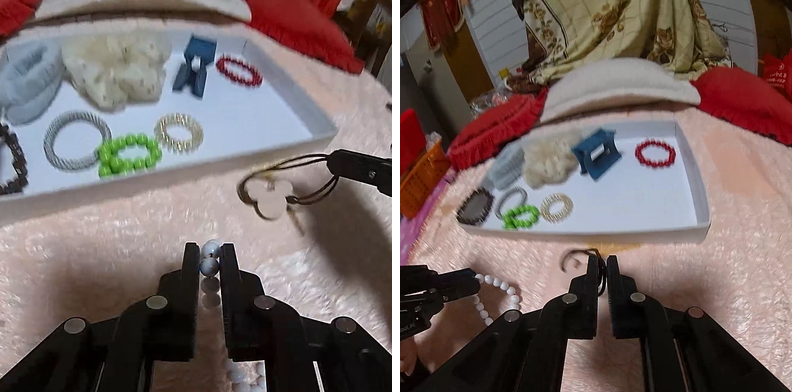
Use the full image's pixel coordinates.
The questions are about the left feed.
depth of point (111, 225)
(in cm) approximately 17.0 centimeters
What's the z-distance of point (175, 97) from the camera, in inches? approximately 10.2 inches
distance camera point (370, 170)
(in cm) approximately 15.0 centimeters
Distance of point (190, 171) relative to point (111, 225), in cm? approximately 6.7 centimeters
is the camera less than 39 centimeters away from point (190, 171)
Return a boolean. true
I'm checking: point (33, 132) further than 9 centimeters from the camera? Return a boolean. true
